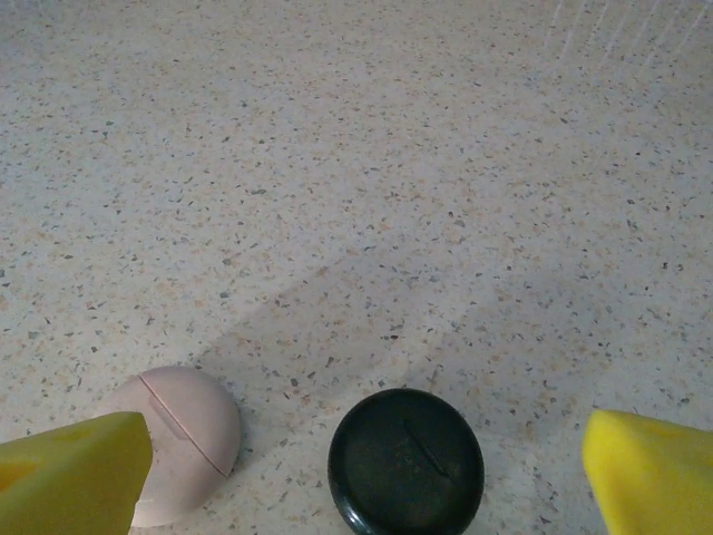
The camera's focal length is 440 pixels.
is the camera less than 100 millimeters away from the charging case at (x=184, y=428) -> No
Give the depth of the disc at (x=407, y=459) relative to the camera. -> About 132 millimeters
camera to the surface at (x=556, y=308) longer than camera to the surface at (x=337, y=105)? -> No
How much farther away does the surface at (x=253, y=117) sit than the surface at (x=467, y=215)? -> About 41 millimeters
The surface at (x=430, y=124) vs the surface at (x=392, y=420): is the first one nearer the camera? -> No
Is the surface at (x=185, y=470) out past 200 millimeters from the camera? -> No
